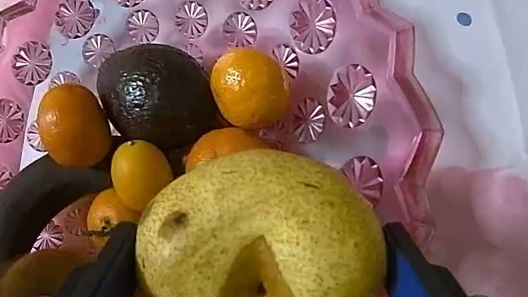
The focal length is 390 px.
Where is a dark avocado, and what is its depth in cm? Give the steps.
Pixel: (155, 92)
Edge pixels: (140, 44), (171, 150)
Span in the image = sqrt((171 - 140)^2 + (150 - 44)^2) = 110 px
Real span ≈ 5.8 cm
Depth = focal length * real span / span in the image = 390 * 5.8 / 110 = 20.6 cm
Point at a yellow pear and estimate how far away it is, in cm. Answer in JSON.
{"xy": [259, 255], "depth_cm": 8.8}
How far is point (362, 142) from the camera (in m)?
0.17
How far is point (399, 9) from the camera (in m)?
0.23
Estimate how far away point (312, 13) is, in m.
0.19
